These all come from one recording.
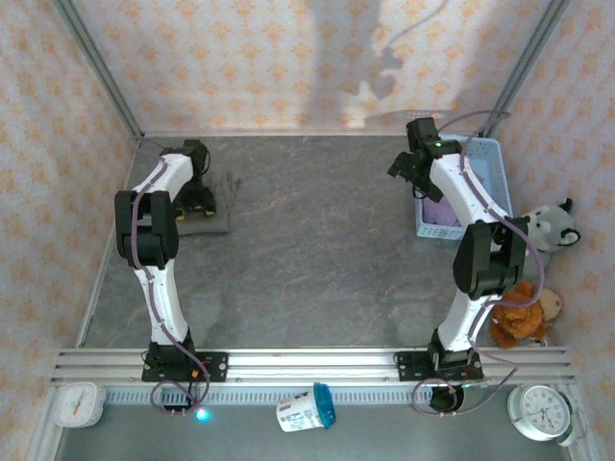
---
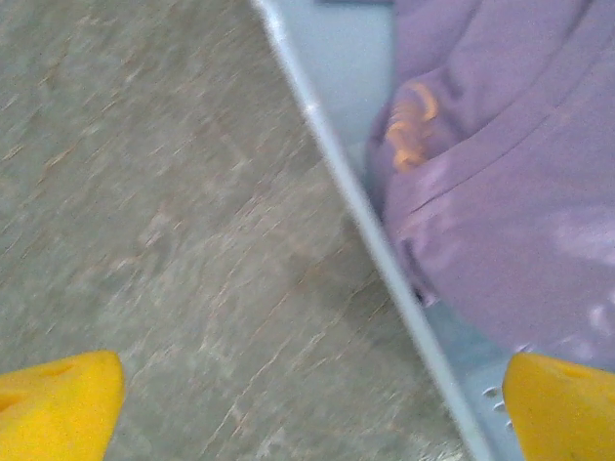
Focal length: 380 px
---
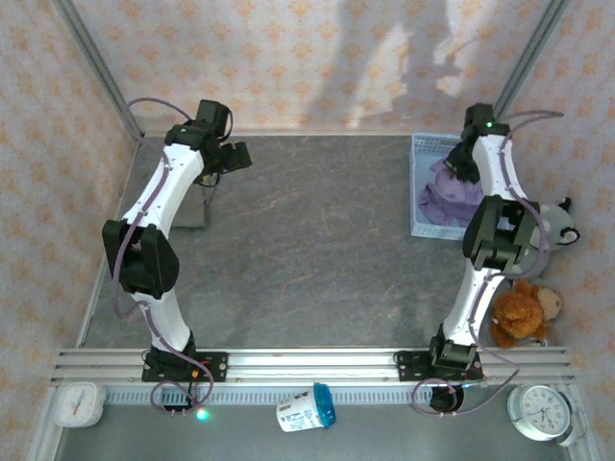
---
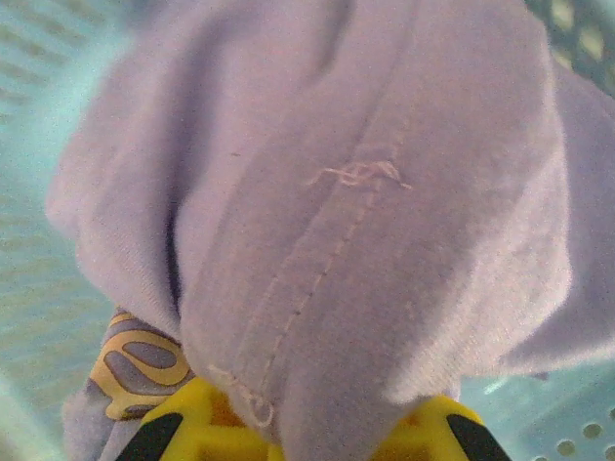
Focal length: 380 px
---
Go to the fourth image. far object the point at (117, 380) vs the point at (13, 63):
the point at (13, 63)
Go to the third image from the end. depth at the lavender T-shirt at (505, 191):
159 mm
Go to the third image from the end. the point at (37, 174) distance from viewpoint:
262 mm
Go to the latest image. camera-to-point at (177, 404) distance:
67 mm
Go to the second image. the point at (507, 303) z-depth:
155 mm
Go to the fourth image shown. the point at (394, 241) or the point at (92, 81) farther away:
the point at (92, 81)
